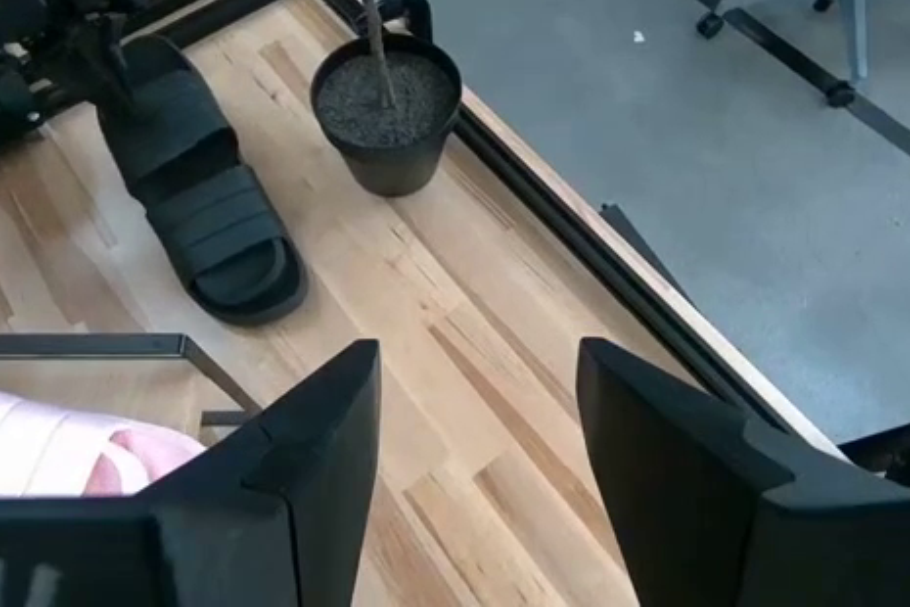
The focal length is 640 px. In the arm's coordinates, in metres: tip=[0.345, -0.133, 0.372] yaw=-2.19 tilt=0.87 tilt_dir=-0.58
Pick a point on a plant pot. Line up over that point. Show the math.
Plant pot: pixel (390, 159)
Spot straight below the gripper: (465, 551)
Error right in the image ≈ -0.054 m
Error up in the image ≈ 0.274 m
Image right, in the arm's axes = (cos(yaw), sin(yaw)) = (cos(-2.19), sin(-2.19)) = (-0.580, -0.814)
Image up, in the arm's axes = (-sin(yaw), cos(yaw)) = (0.814, -0.580)
Move = error right × image right + error up × image up = -0.054 × (-0.580, -0.814) + 0.274 × (0.814, -0.580) = (0.254, -0.115) m
Target = tip + move = (0.345, -0.133) + (0.254, -0.115) = (0.599, -0.248) m
Length of the move = √(0.254² + (-0.115)²) = 0.279 m
Lined up before the move (within 0.02 m)? 0.279 ≥ 0.02, so no
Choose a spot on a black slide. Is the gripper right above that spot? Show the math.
Black slide: pixel (212, 216)
Spot straight below the gripper: (465, 551)
Error right in the image ≈ -0.198 m
Error up in the image ≈ 0.238 m
Image right, in the arm's axes = (cos(yaw), sin(yaw)) = (cos(-2.19), sin(-2.19)) = (-0.580, -0.814)
Image up, in the arm's axes = (-sin(yaw), cos(yaw)) = (0.814, -0.580)
Move = error right × image right + error up × image up = -0.198 × (-0.580, -0.814) + 0.238 × (0.814, -0.580) = (0.309, 0.023) m
Target = tip + move = (0.345, -0.133) + (0.309, 0.023) = (0.654, -0.110) m
Length of the move = √(0.309² + 0.023²) = 0.310 m
Lined up (within 0.02 m)? 0.310 ≥ 0.02, so no
